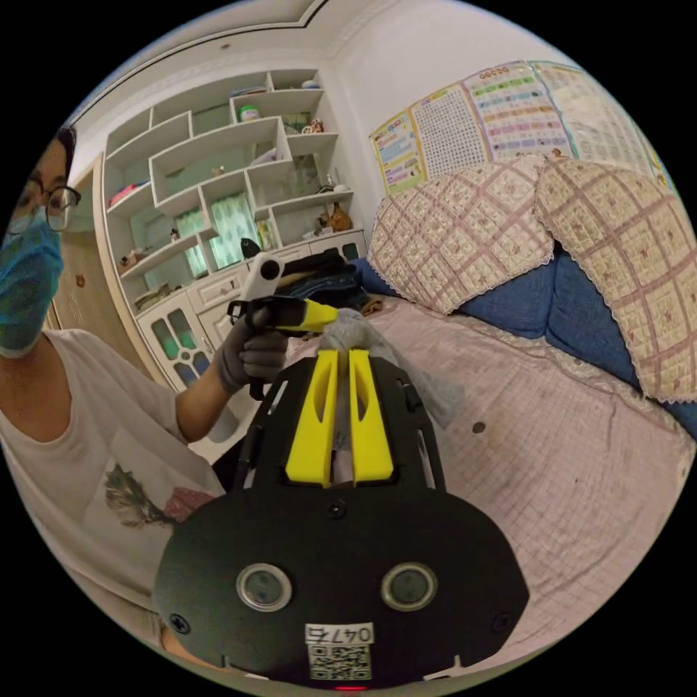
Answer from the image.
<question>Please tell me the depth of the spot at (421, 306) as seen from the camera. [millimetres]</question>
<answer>About 1090 mm</answer>
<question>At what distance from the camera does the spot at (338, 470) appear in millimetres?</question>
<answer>About 487 mm</answer>
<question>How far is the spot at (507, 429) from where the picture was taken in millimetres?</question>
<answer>About 387 mm</answer>
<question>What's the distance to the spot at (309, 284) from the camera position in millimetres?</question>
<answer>About 1029 mm</answer>
